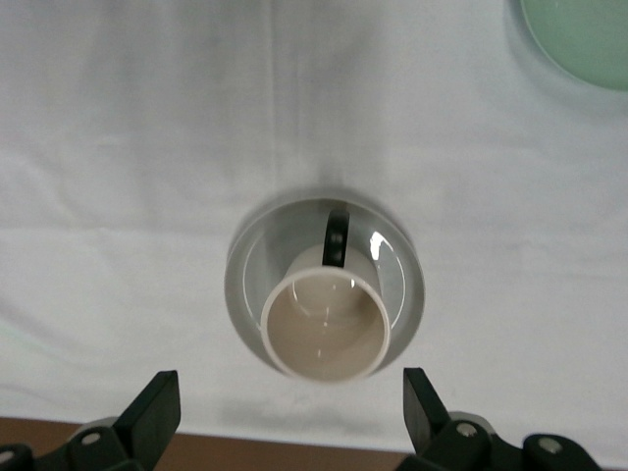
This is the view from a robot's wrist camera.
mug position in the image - x=326, y=326
